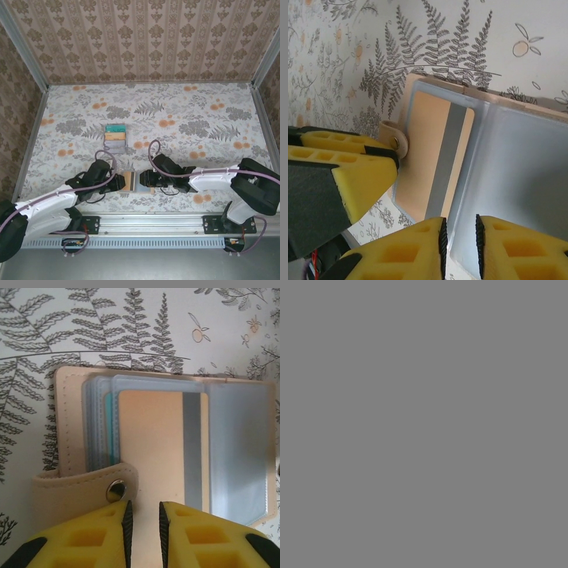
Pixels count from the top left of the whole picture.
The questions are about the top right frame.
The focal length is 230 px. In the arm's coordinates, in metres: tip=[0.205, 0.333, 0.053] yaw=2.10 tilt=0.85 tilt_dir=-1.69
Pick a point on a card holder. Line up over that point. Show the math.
Card holder: at (545, 175)
Spot straight below the gripper: (502, 210)
Offset right in the image ≈ 0.022 m
Offset up in the image ≈ 0.020 m
Image right, in the arm's axes = (cos(yaw), sin(yaw)) = (cos(2.10), sin(2.10)) = (-0.505, 0.863)
Image up, in the arm's axes = (-sin(yaw), cos(yaw)) = (-0.863, -0.505)
Move = offset right × image right + offset up × image up = 0.022 × (-0.505, 0.863) + 0.020 × (-0.863, -0.505) = (-0.028, 0.009) m
Goal = tip + move = (0.205, 0.333) + (-0.028, 0.009) = (0.177, 0.342) m
Length of the move = √((-0.028)² + 0.009²) = 0.029 m
Lined up already (within 0.02 m)? 0.029 ≥ 0.02, so no
